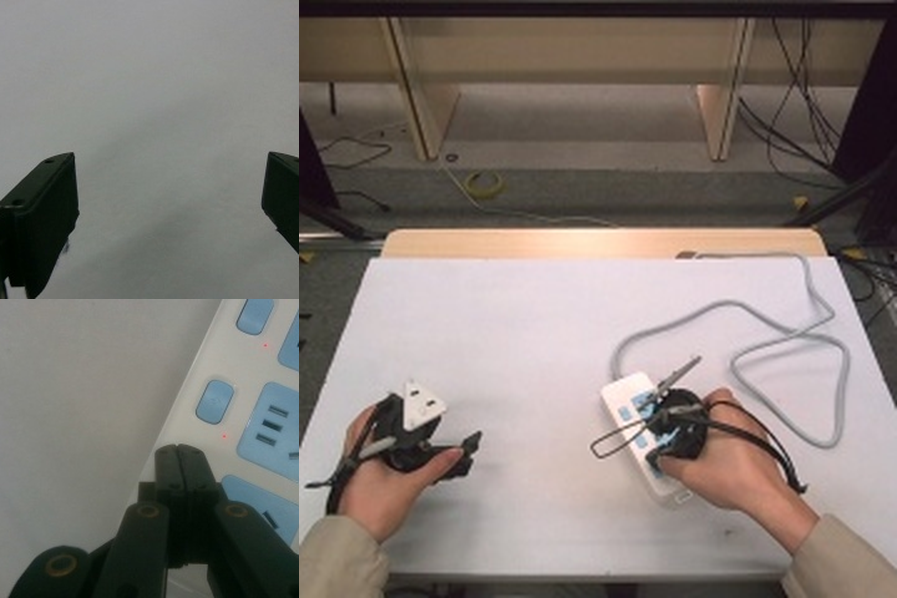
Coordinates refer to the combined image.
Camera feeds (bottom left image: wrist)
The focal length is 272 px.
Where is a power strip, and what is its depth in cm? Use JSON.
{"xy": [250, 365], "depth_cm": 11.2}
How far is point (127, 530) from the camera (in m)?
0.064
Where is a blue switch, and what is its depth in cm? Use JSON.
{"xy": [213, 400], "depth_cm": 11.3}
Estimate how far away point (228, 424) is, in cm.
11.1
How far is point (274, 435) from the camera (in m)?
0.109
